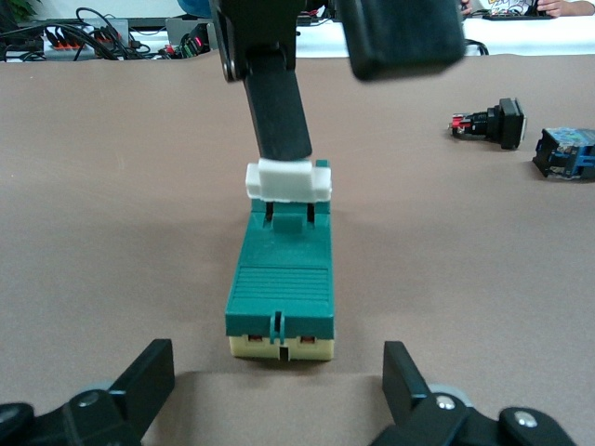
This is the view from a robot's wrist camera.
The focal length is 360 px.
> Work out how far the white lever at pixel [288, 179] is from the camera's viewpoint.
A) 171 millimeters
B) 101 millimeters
A
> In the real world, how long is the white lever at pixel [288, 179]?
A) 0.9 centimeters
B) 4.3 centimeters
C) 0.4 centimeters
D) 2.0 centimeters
B
